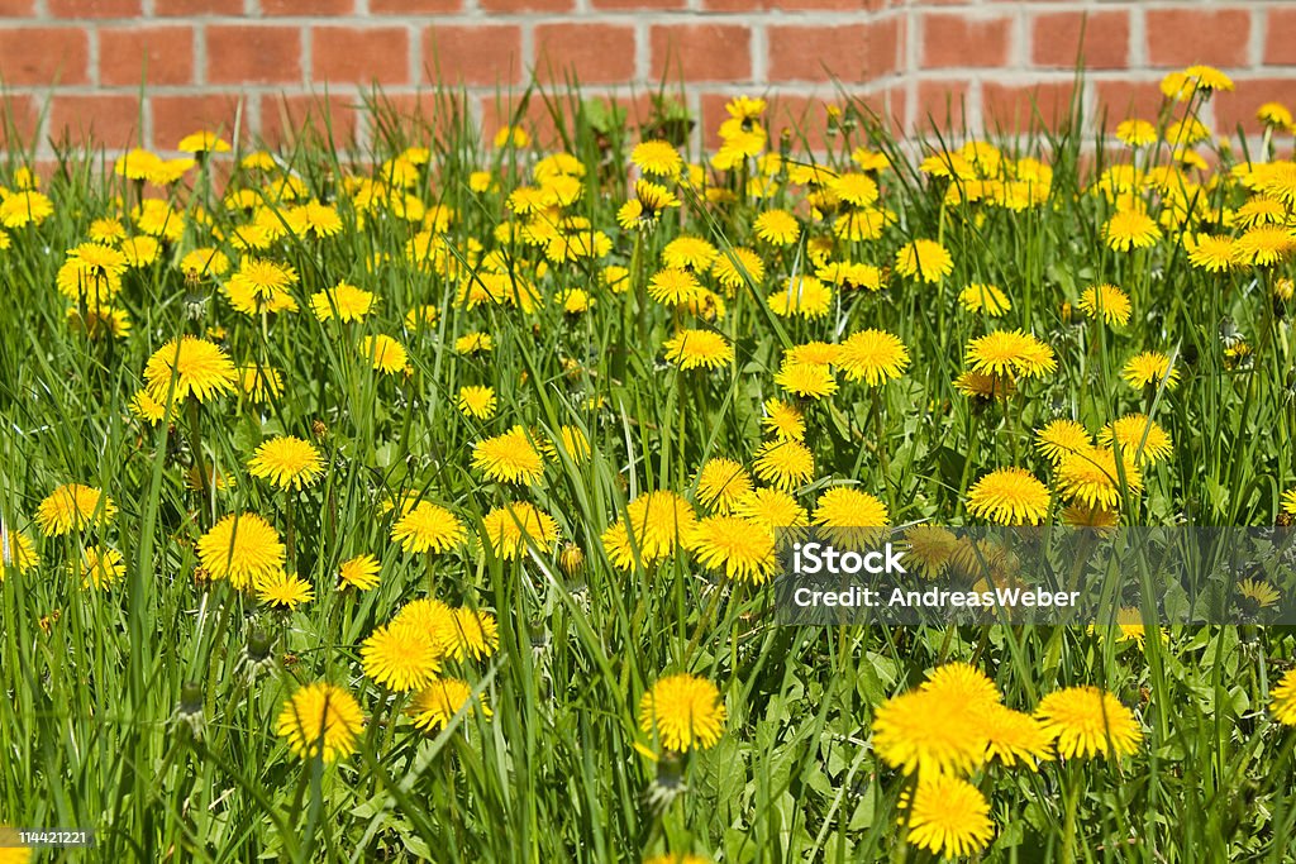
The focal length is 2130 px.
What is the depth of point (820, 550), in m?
1.052
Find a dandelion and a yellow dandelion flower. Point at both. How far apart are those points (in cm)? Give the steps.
Dandelion: pixel (927, 735), depth ≈ 80.0 cm
Yellow dandelion flower: pixel (1089, 722), depth ≈ 86.2 cm
Difference across the image ≈ 7.4 cm
Depth difference = 86.2 − 80.0 = 6.2 cm
Straight-line distance = √(difference across the image² + depth difference²) = √(7.4² + 6.2²) = 9.7 cm
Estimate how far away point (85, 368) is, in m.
1.290
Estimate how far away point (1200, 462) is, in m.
1.220
